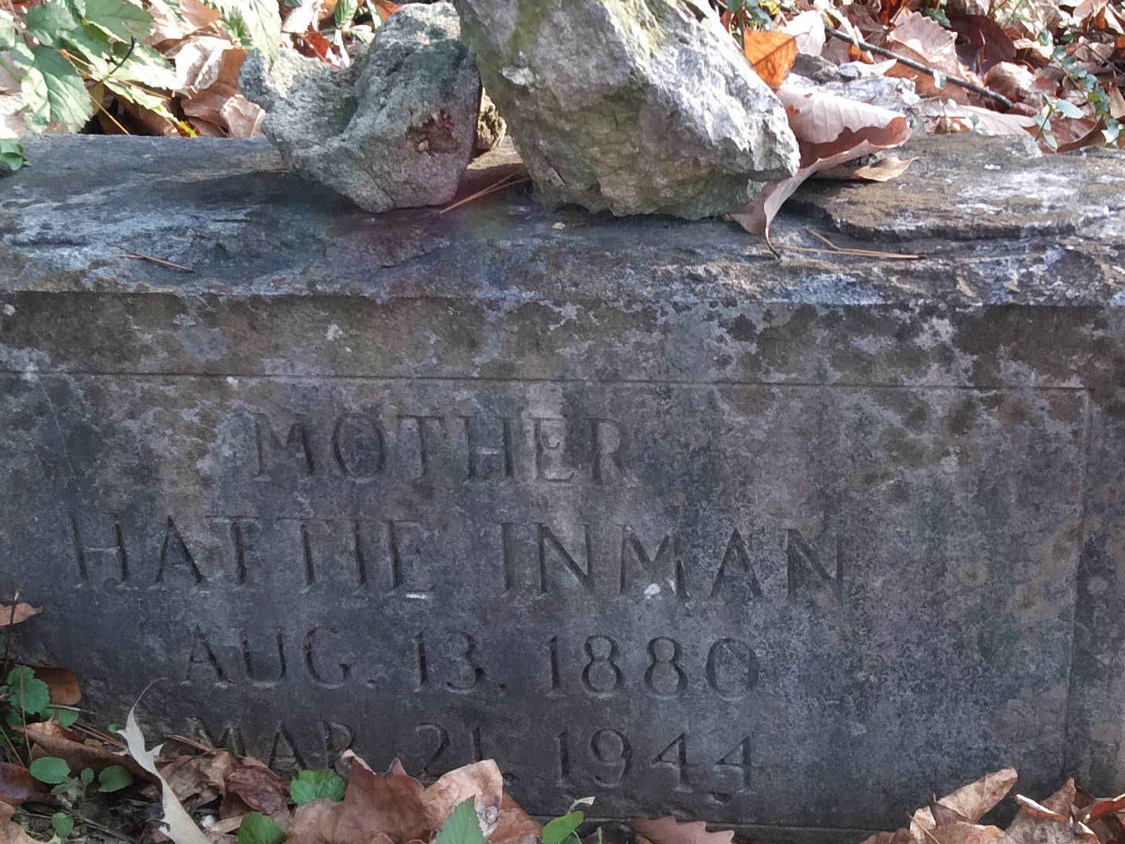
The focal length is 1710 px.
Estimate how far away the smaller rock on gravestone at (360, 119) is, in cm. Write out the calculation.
Edges: (239, 84), (481, 84)
True span ≈ 9.1 cm
Apparent span = 481 - 239 = 242 px
Depth = focal length * true span / apparent span = 1710 * 9.1 / 242 = 64.3 cm
